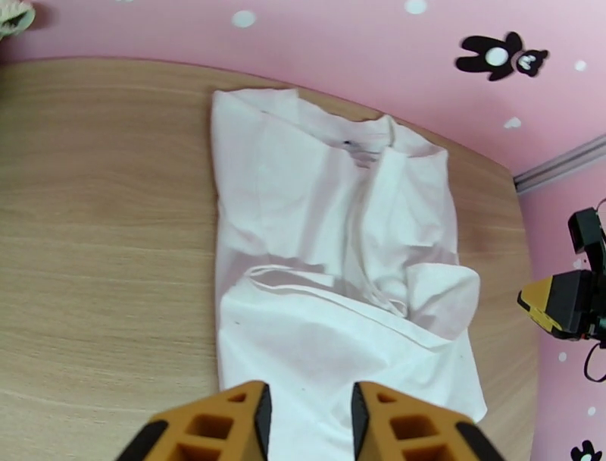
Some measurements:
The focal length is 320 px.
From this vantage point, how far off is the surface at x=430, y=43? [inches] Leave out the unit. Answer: 11.4
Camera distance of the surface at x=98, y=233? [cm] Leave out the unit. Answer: 21.3
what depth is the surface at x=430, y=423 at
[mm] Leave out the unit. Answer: 63
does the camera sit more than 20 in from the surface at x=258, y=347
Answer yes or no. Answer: no
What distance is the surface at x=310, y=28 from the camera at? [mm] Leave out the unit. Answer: 274
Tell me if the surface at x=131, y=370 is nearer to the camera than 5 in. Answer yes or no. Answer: no
